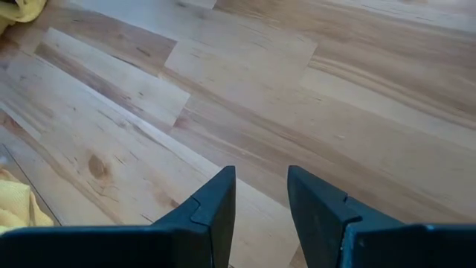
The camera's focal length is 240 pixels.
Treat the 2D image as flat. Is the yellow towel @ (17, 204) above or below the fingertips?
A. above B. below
B
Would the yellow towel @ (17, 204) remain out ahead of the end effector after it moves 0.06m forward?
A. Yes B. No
A
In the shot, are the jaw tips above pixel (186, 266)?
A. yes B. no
A
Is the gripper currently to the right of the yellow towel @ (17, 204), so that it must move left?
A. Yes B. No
A
